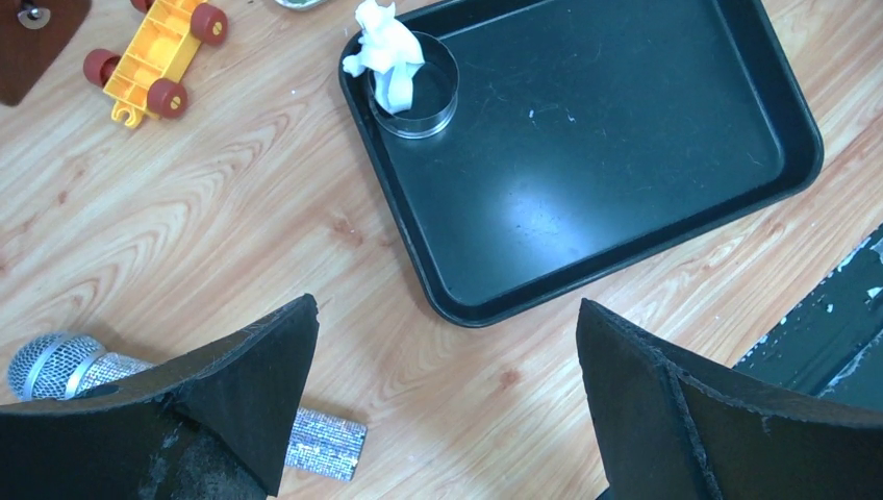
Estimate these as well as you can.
**How far is the tray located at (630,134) in front of your fingers, counting only the gripper's forward direction?**
Around 231 mm

**Which direction and how far sideways to align the fingertips with the tray?**
150 mm right

